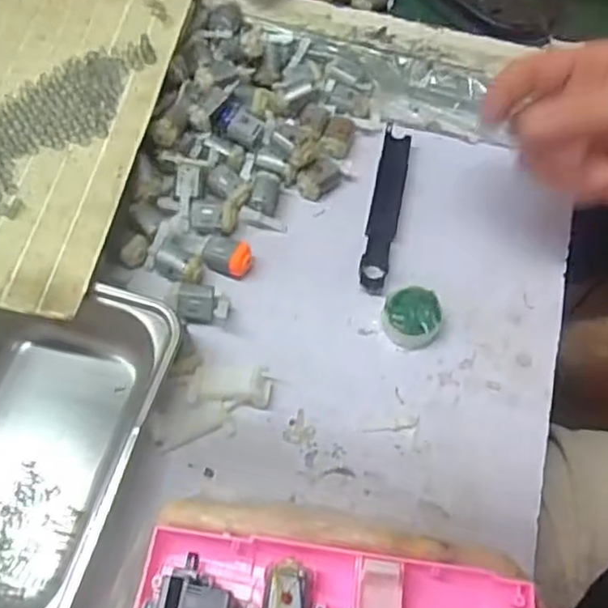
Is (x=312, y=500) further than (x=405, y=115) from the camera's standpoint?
No

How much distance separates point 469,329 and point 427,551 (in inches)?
5.52

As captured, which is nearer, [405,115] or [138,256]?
[138,256]

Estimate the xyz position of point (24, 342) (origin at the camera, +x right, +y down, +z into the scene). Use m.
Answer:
(-0.156, 0.021, 0.355)

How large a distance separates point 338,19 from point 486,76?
11.7 cm

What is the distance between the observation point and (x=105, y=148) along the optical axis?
0.367m

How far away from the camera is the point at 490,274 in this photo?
39.8 centimetres

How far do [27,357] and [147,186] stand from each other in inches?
4.71

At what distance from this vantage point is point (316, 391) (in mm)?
358

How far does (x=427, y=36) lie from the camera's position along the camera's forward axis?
0.471 metres

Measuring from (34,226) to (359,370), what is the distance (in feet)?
0.644

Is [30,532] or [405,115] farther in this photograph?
[405,115]

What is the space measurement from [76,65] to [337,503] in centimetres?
30.1

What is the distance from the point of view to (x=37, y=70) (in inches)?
15.46

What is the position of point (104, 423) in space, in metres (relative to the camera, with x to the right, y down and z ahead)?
(-0.107, 0.064, 0.343)

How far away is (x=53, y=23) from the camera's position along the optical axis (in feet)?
1.355

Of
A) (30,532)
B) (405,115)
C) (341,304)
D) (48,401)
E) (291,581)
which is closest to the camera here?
(291,581)

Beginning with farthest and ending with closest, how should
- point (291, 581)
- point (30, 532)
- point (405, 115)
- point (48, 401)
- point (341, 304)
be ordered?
point (405, 115) → point (341, 304) → point (48, 401) → point (30, 532) → point (291, 581)

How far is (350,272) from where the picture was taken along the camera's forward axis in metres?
0.393

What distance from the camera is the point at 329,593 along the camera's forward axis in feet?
0.931

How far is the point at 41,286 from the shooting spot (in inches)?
12.84

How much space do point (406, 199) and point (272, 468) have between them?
19.5cm

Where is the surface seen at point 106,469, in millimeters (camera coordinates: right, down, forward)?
(-100, 84, 324)
